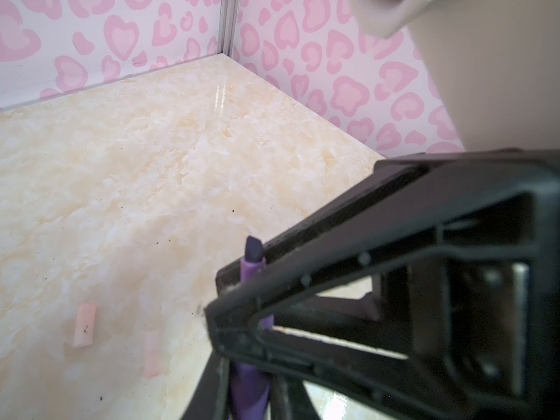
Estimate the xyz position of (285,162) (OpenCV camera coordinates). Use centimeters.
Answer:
(0.7, -8.4, 44.8)

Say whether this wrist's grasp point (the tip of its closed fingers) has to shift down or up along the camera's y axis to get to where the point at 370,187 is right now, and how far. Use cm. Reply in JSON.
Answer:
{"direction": "up", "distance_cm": 5.8}

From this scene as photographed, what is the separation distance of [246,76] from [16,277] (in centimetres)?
58.1

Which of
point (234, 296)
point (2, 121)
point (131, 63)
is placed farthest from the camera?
point (131, 63)

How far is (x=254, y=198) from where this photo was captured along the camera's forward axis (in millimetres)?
372

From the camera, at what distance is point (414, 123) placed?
21.84 inches

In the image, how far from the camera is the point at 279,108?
1.813 ft

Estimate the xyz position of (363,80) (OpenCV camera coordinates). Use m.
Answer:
(0.183, -0.273, 0.559)

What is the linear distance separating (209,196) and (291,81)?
17.56 inches

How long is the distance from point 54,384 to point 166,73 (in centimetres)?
54.6

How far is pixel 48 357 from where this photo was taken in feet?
0.613

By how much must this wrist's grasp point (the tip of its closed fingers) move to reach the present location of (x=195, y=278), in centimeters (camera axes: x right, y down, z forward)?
(-8.9, 2.6, 17.8)

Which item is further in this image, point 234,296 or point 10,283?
point 10,283

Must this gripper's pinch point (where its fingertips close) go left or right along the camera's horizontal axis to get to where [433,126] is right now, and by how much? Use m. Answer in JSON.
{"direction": "right", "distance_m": 0.329}

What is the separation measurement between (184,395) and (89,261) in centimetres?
17.0

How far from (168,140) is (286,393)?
0.411 metres

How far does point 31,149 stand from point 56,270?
0.643 feet

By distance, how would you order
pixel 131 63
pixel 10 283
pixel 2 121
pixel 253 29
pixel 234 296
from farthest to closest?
pixel 253 29 → pixel 131 63 → pixel 2 121 → pixel 10 283 → pixel 234 296

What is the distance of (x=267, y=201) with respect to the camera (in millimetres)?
377

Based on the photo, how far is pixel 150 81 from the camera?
1.541 ft

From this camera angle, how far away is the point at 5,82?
32.5 centimetres

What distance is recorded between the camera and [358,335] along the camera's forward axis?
0.312ft

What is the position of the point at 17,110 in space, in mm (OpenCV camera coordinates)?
(-423, -150, 323)

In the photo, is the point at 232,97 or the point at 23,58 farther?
the point at 232,97

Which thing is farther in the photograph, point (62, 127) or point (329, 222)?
point (62, 127)

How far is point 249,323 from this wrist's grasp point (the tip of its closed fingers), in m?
0.034

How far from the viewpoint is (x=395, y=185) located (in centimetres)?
8.4
